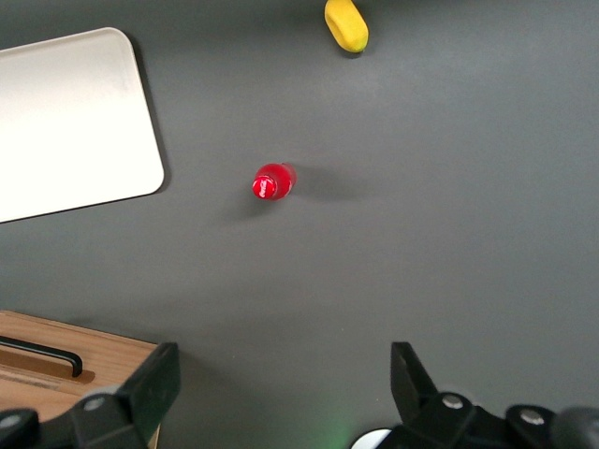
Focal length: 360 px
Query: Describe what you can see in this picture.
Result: A grey surface holds a pale rounded tray, a small red object, a yellow object and a wooden piece with a black handle, with dark gripper parts at the bottom edge.
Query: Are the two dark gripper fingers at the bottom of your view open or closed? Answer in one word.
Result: Open
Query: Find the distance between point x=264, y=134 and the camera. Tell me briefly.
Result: Point x=264, y=134 lies at roughly 60.3 cm from the camera.
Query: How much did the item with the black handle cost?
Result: I can't tell its price from a photo.
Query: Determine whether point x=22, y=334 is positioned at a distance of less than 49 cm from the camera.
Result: No.
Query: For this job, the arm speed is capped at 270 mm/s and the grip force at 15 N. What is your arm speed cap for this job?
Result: My arm speed is capped at 270 mm/s.
